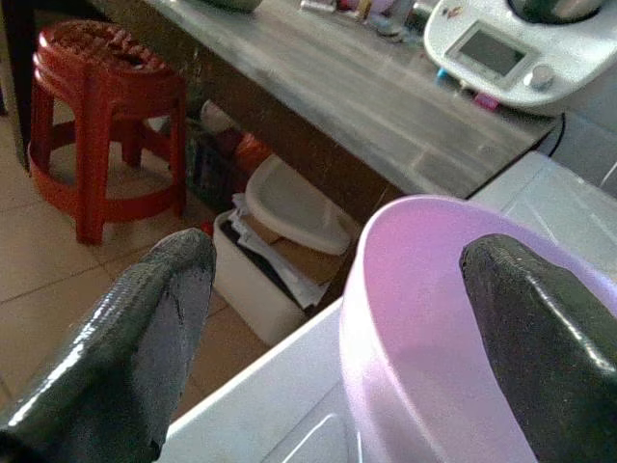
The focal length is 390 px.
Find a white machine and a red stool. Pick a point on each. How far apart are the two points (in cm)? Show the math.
White machine: at (536, 68), depth ≈ 62.4 cm
Red stool: at (114, 84), depth ≈ 84.1 cm
Difference across the image ≈ 78.6 cm
Depth difference = 84.1 - 62.4 = 21.7 cm
Straight-line distance = √(difference across the image² + depth difference²) = √(78.6² + 21.7²) = 81.5 cm
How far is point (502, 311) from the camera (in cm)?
8.3
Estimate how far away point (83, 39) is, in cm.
89.2
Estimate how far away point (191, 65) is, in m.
0.530
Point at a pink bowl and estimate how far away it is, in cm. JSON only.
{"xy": [403, 397], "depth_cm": 9.5}
